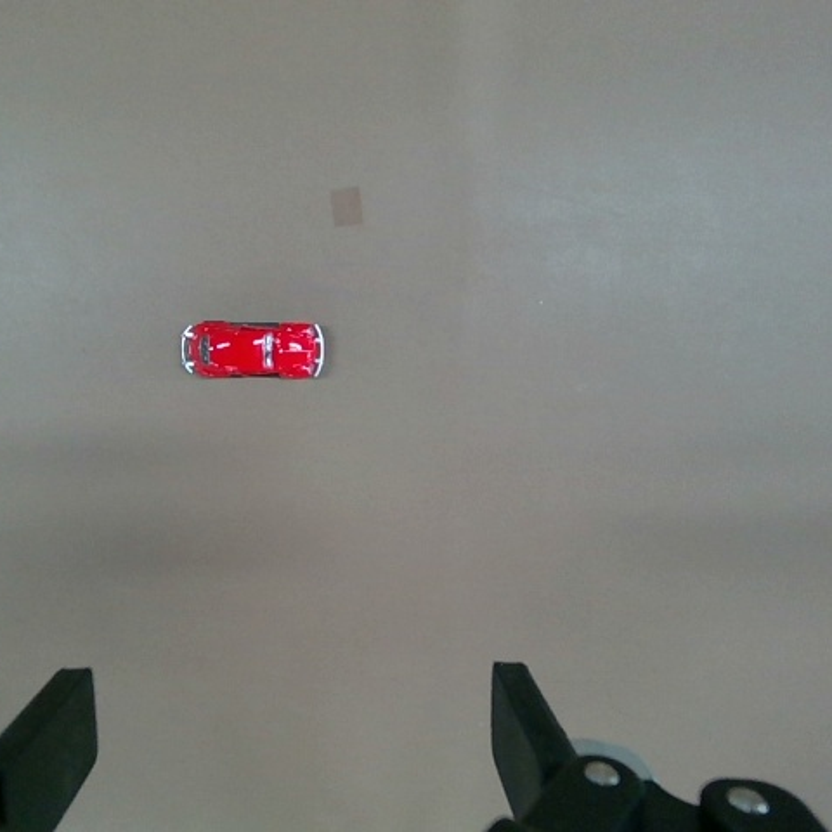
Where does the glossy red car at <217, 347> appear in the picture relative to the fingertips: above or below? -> The glossy red car at <217, 347> appears above the fingertips in the picture.
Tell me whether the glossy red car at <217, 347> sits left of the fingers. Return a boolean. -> True
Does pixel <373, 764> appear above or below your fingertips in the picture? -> In the picture, pixel <373, 764> is below the fingertips.
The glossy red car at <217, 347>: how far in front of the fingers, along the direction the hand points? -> 391 mm or so.
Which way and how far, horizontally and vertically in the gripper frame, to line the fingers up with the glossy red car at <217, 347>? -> Shift 90 mm left and 90 mm up.
